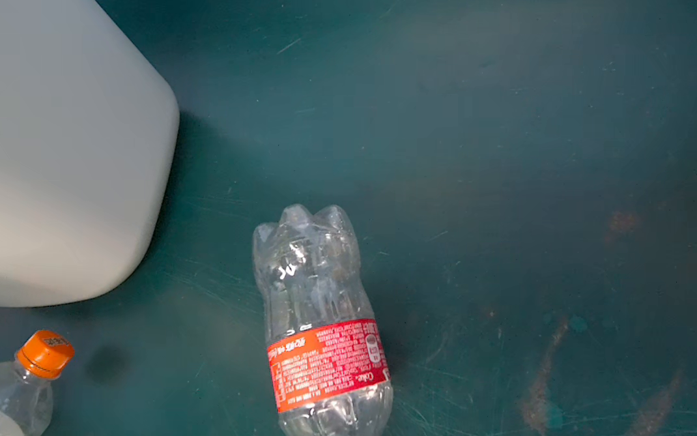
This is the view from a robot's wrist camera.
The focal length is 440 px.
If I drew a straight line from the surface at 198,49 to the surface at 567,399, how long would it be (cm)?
42.9cm
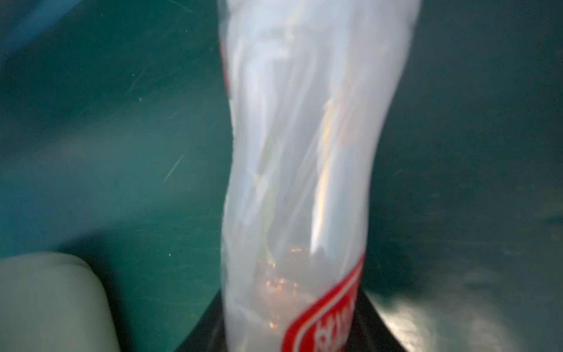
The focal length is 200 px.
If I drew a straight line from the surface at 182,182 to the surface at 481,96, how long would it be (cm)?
15.9cm
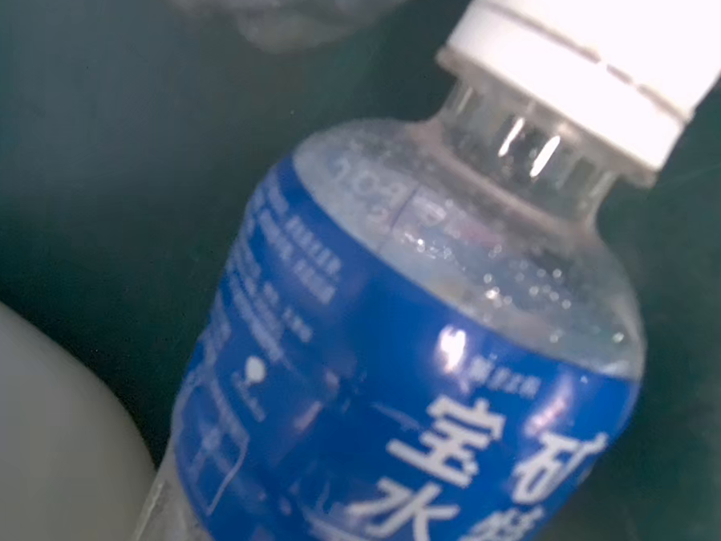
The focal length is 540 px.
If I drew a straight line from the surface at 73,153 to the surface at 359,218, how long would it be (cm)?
13.4cm
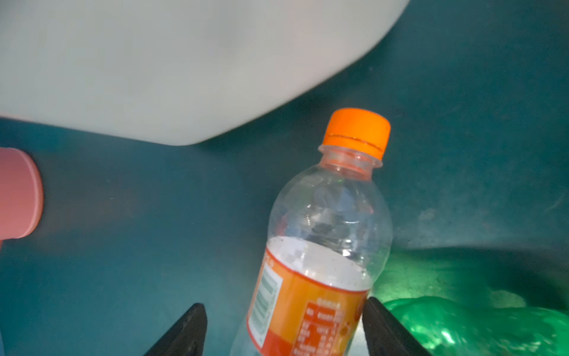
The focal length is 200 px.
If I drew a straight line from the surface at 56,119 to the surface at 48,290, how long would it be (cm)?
25.6cm
